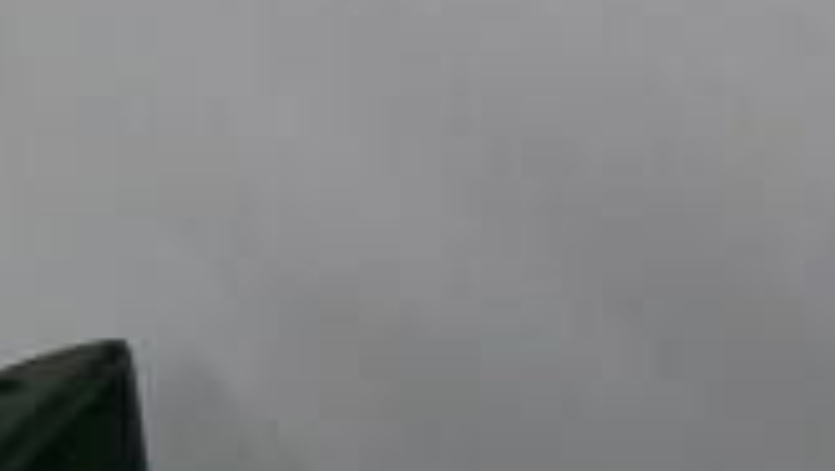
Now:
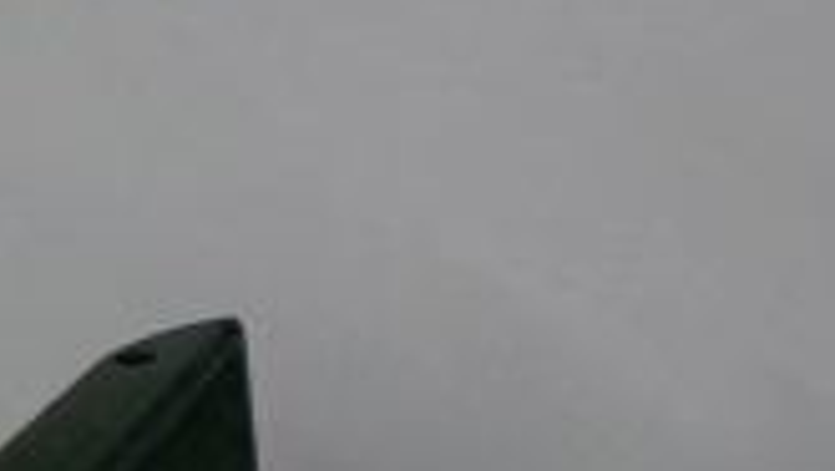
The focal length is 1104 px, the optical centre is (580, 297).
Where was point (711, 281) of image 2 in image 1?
out of view
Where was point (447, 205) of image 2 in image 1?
out of view
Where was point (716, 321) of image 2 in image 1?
out of view
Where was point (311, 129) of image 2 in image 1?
out of view
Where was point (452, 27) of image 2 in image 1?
out of view
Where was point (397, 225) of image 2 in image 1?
out of view
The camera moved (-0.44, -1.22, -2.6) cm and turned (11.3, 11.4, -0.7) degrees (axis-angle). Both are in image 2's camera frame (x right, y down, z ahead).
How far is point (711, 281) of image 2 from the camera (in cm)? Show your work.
Match in image 1: out of view, so can't triangulate
Depth ≈ 16.8 cm
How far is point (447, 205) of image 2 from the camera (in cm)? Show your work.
Match in image 1: out of view, so can't triangulate
Depth ≈ 16.5 cm
